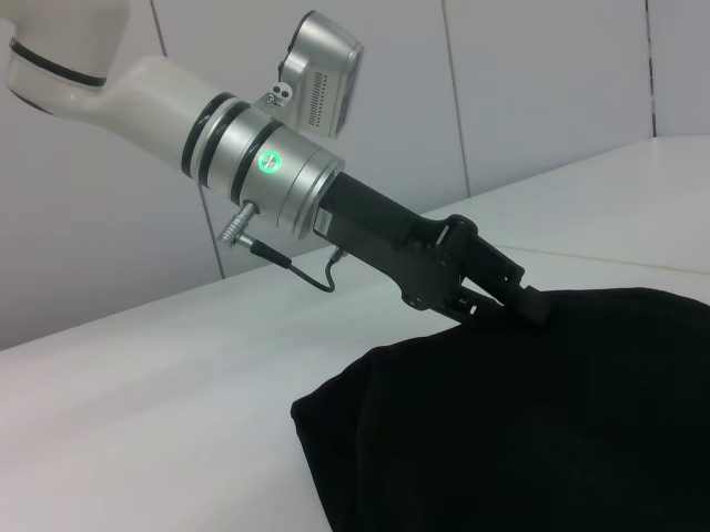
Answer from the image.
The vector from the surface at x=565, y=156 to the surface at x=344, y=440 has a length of 88.0cm.
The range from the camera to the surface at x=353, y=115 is 93.4cm.
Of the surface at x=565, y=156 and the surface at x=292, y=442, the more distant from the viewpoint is the surface at x=565, y=156.
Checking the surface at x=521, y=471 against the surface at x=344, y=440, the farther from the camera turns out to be the surface at x=344, y=440.
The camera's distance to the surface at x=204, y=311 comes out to 69.8cm.
